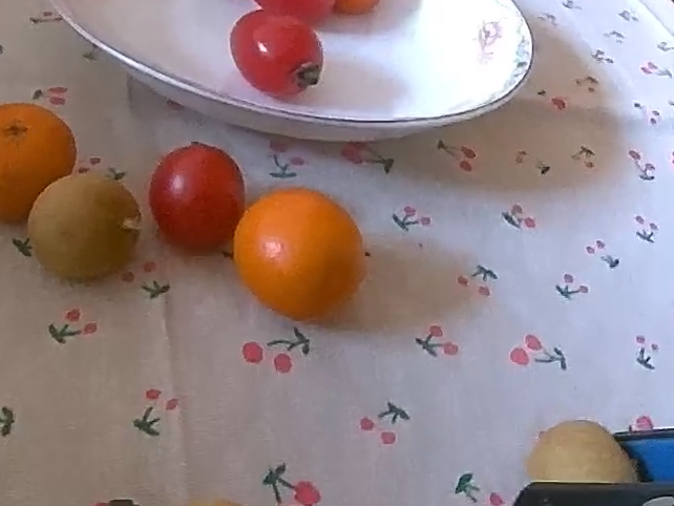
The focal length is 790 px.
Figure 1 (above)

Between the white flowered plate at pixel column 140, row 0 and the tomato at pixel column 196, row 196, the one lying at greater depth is the white flowered plate.
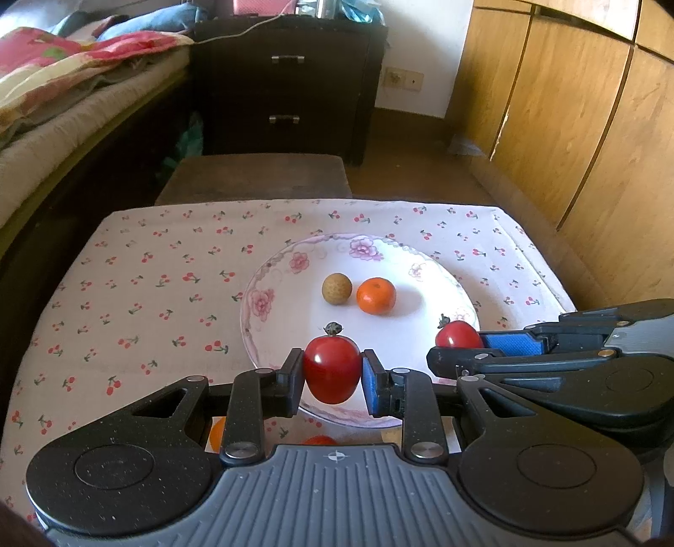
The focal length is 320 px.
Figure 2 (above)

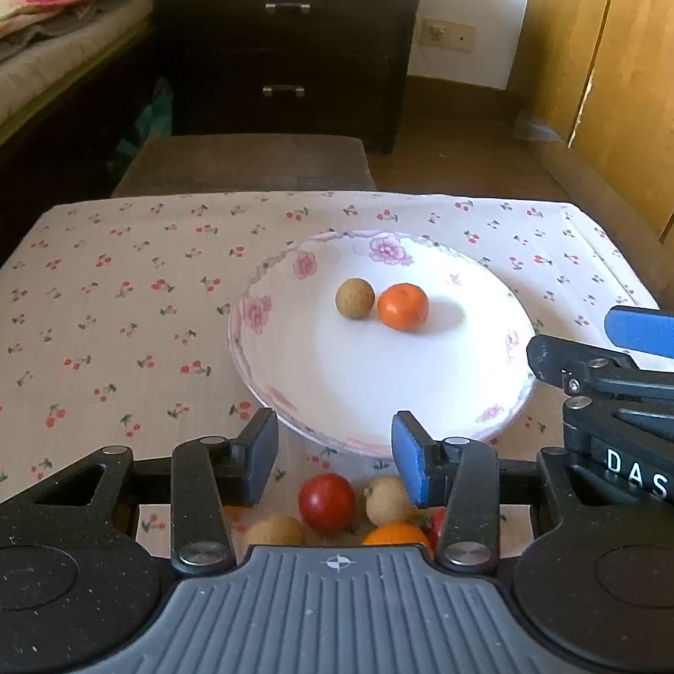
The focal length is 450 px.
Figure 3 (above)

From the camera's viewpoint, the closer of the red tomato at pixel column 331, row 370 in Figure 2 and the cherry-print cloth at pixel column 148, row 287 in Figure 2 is the red tomato.
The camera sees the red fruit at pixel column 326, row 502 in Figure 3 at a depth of 19.2 cm.
